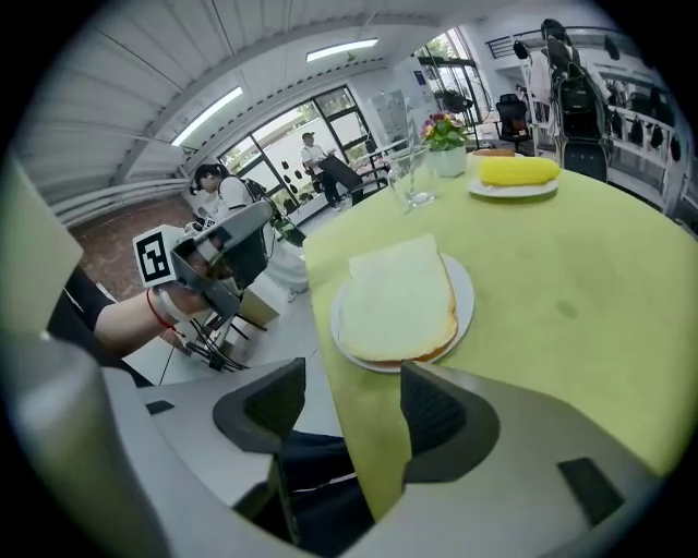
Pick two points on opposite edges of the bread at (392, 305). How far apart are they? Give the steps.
Real span ≈ 12.5 cm
Opposite edges: (339, 321), (452, 288)
Span in pixels = √((452 - 339)² + (321 - 288)²) = 118 px
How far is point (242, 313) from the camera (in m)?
1.55
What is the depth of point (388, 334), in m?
0.15
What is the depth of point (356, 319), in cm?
17.8
